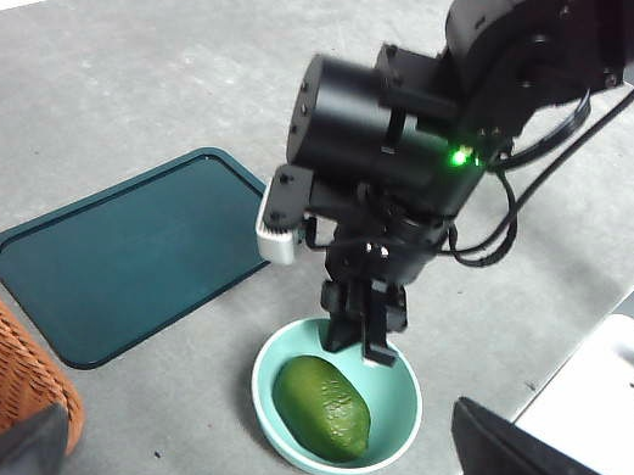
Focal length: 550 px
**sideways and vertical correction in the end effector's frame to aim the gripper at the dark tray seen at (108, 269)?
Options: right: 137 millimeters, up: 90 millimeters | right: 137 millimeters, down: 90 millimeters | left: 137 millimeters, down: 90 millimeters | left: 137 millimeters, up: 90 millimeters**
left: 137 millimeters, down: 90 millimeters

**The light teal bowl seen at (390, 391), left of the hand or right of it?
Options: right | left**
right

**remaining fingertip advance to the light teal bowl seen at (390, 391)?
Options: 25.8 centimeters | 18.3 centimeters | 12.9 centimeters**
25.8 centimeters

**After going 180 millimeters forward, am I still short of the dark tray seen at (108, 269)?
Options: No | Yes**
Yes

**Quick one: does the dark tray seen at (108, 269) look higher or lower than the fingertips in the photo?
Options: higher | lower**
higher

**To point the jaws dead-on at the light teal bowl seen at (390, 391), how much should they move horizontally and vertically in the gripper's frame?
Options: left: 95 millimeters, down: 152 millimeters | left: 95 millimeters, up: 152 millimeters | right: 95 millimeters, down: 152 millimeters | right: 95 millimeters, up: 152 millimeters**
right: 95 millimeters, down: 152 millimeters

